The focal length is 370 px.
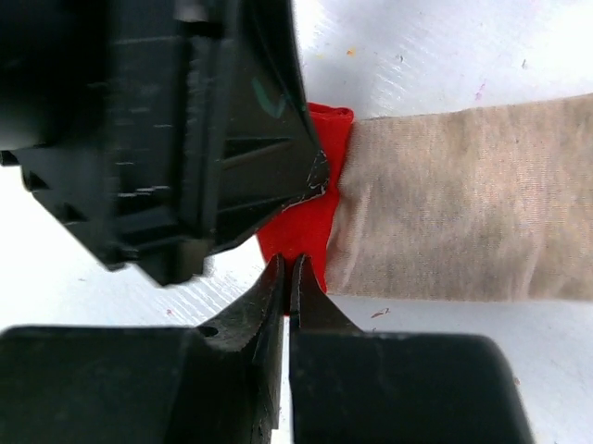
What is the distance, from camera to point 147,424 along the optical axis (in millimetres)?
29

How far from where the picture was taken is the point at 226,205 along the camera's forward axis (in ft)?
0.347

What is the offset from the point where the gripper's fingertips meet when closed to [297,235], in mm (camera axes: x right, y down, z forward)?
(3, -12, 10)

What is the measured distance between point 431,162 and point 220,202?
0.098m

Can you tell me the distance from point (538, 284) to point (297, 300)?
0.114 metres

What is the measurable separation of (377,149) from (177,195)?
11.0 centimetres

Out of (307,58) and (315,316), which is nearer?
(315,316)

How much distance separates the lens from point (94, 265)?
0.197 metres

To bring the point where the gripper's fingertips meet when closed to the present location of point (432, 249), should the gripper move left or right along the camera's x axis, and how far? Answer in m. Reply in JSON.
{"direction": "right", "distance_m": 0.061}

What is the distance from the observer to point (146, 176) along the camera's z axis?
2.59 inches

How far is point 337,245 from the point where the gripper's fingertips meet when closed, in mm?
28

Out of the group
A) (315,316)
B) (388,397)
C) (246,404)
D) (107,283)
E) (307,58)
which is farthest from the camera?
(107,283)

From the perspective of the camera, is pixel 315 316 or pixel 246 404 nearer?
pixel 246 404

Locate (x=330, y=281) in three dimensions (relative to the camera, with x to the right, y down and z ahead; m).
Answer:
(0.012, 0.028, 0.169)

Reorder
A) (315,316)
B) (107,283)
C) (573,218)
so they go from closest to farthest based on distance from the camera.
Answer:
(315,316) → (573,218) → (107,283)

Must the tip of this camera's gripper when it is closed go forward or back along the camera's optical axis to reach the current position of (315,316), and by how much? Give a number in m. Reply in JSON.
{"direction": "back", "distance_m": 0.065}

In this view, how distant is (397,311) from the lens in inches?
6.45

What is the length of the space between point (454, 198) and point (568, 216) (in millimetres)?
45

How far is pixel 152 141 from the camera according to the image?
63 millimetres

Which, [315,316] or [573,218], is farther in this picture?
[573,218]

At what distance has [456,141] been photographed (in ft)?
0.510

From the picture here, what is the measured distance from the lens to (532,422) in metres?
0.154

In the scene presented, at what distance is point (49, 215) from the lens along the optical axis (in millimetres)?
202

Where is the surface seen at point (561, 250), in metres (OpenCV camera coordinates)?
(0.106, 0.012, 0.148)

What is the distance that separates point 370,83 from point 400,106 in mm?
17

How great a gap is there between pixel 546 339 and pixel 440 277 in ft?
0.162

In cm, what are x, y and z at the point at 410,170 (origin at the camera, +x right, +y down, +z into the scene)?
(4.7, -2.2, 16.0)
